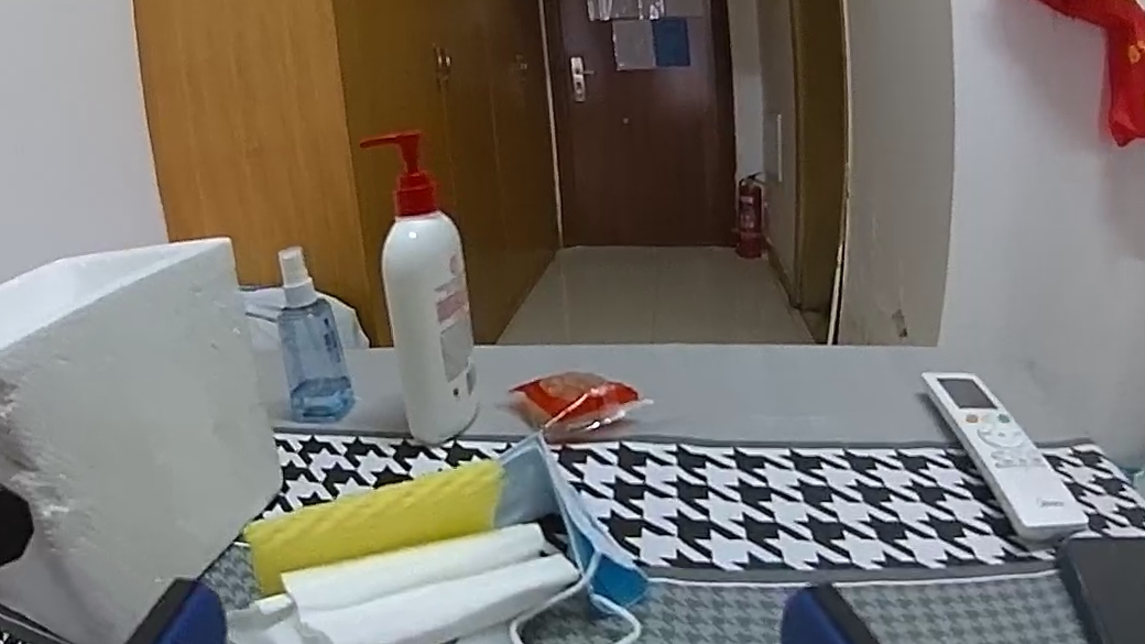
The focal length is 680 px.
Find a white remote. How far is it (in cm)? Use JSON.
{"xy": [1036, 500], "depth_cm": 27.6}
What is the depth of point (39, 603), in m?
0.271
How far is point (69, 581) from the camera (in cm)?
25.0
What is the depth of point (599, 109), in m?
3.551
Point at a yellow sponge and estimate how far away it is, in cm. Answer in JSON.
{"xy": [436, 505], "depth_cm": 28.7}
